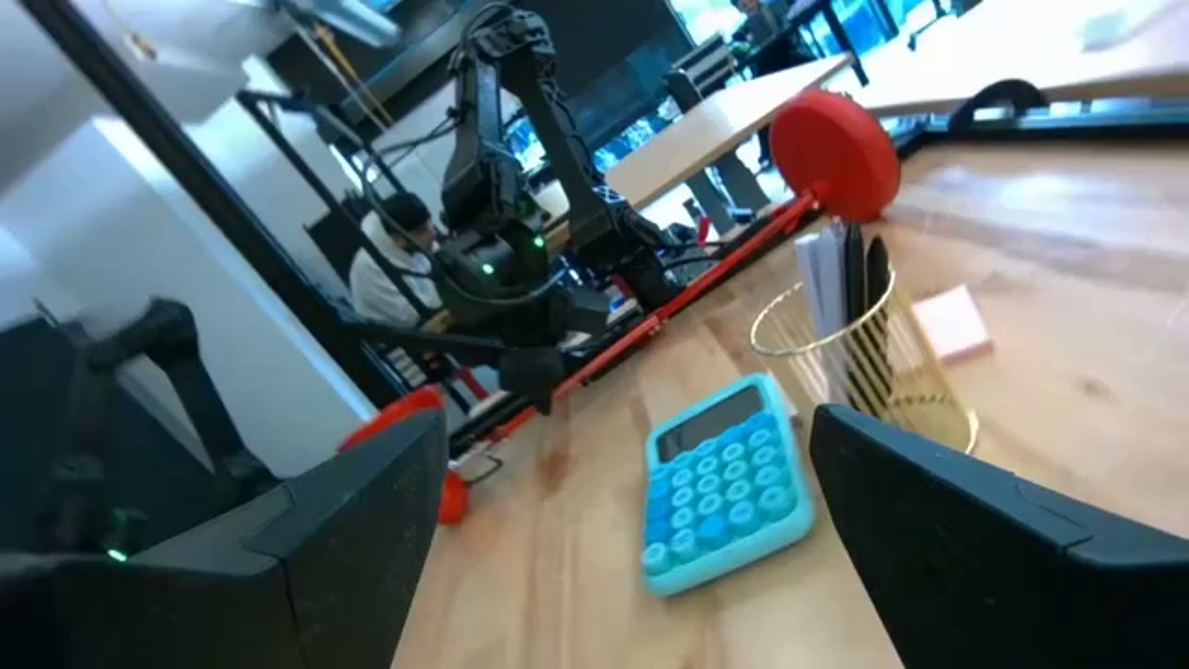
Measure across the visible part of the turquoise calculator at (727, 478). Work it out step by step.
Physical size: about 10.8 cm
Opposite edges: (643, 515), (798, 447)
Size in pixels = sqrt((798 - 643)^2 + (515 - 447)^2) = 169 px
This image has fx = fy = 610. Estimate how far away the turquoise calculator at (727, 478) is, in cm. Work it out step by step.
Depth = focal length * physical size / size in pixels = 610 * 10.8 / 169 = 39.0 cm
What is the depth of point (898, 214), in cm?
60.4
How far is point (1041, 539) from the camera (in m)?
0.063
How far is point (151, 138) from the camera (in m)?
0.697
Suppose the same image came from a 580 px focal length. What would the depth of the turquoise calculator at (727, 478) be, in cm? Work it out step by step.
Depth = focal length * physical size / size in pixels = 580 * 10.8 / 169 = 37.1 cm
